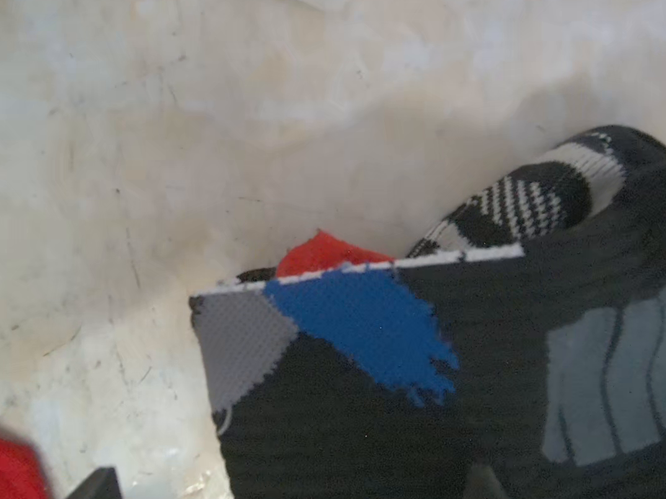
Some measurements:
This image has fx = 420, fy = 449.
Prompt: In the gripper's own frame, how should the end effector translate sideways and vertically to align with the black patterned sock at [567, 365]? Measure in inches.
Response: 2.4 right, 0.8 up

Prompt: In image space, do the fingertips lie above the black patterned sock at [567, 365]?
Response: no

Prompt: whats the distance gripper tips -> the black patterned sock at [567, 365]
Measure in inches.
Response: 2.6

